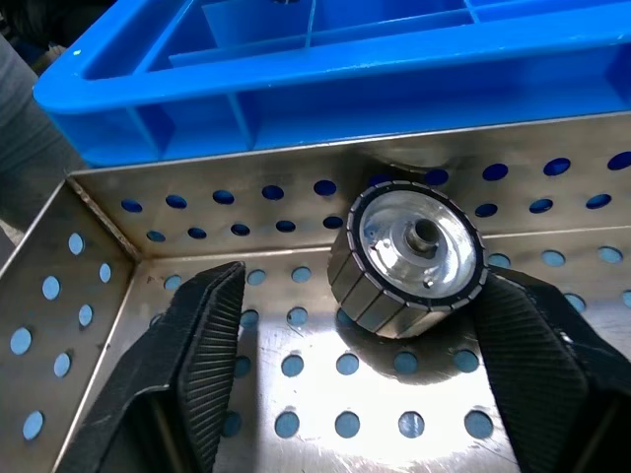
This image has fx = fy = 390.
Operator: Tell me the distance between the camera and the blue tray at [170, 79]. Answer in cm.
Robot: 9.3 cm
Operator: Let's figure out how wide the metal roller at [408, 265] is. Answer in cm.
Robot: 3.9 cm
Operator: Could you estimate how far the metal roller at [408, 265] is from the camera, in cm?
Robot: 8.9 cm
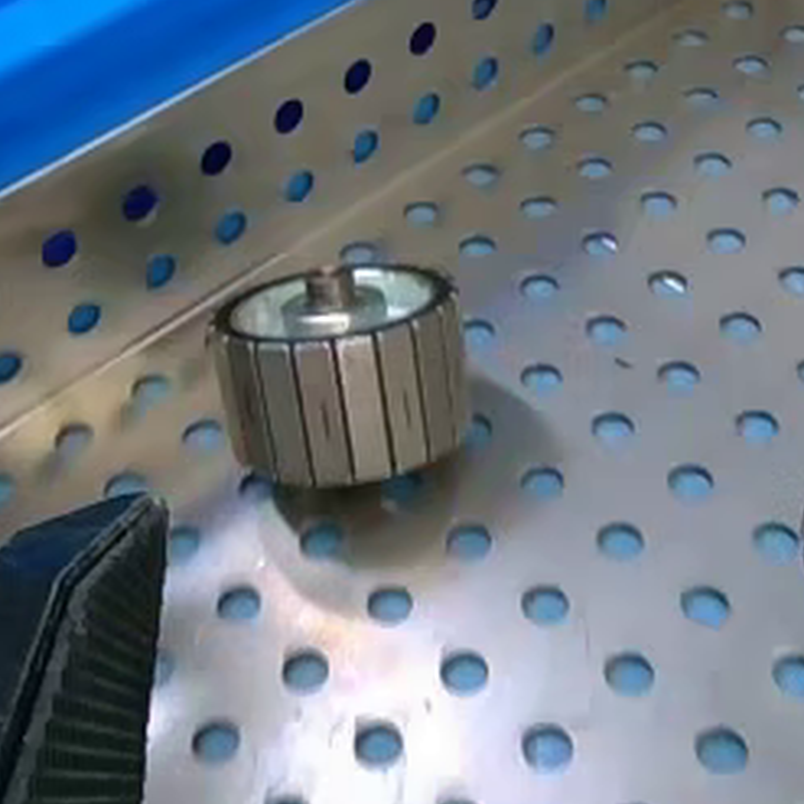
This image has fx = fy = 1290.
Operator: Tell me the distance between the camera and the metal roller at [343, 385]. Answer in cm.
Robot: 16.8 cm
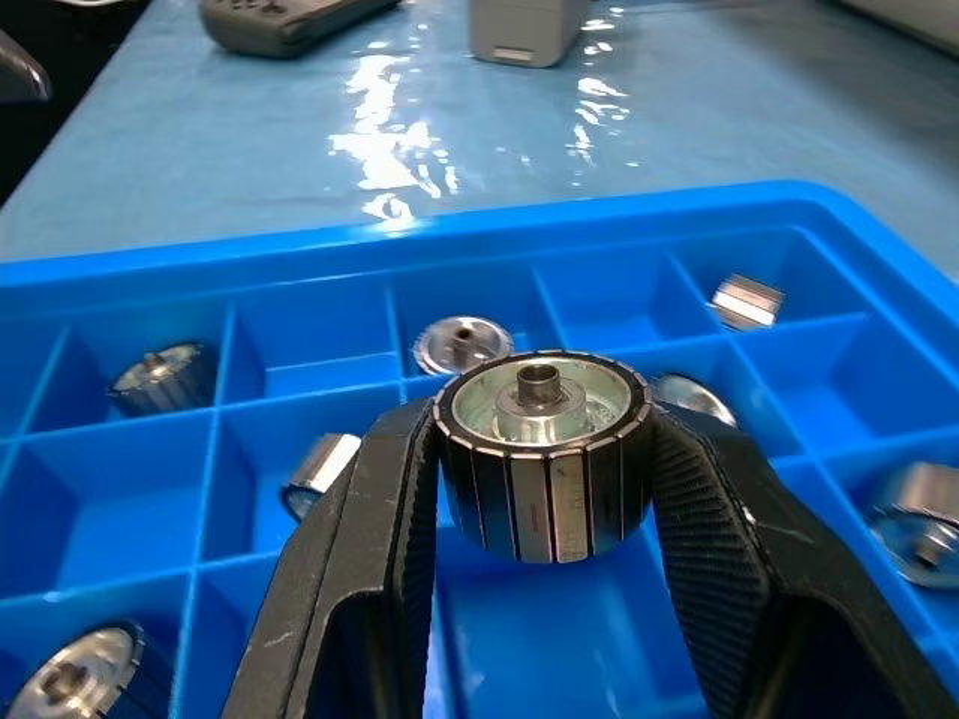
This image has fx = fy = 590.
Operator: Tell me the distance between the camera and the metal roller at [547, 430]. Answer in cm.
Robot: 8.5 cm
